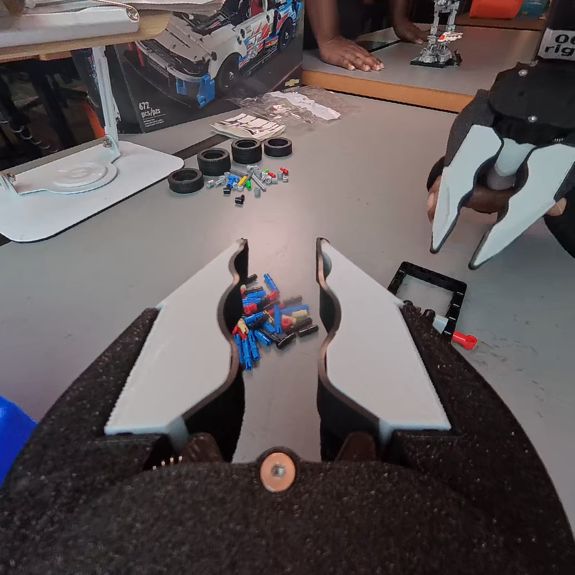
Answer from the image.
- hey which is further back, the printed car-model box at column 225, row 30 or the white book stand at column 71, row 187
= printed car-model box
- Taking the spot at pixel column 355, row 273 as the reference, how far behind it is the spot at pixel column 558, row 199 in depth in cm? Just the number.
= 8.3
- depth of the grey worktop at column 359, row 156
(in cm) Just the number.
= 45.3
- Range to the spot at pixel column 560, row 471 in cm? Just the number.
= 17.1
